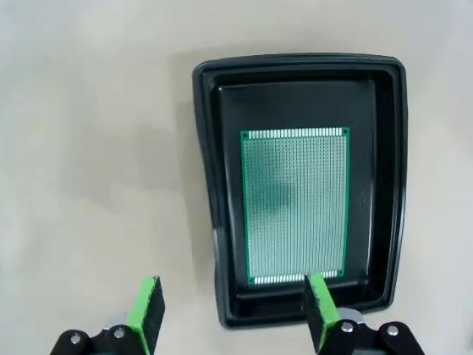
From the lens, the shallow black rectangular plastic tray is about 20.4 centimetres away.
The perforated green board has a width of 8.0 centimetres.
